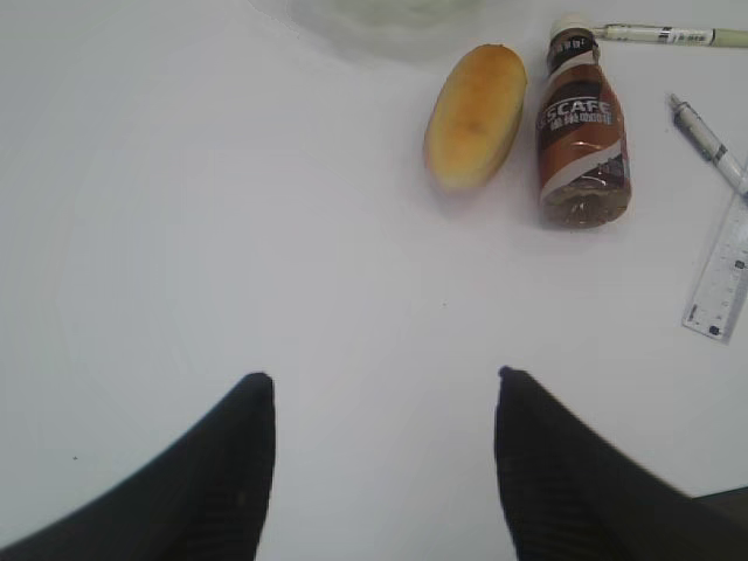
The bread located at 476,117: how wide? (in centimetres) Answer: ~5.7 cm.
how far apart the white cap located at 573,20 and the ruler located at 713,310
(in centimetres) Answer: ~22.8 cm.
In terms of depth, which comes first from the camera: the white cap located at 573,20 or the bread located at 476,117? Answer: The bread.
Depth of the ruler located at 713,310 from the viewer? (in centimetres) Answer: ~37.4 cm.
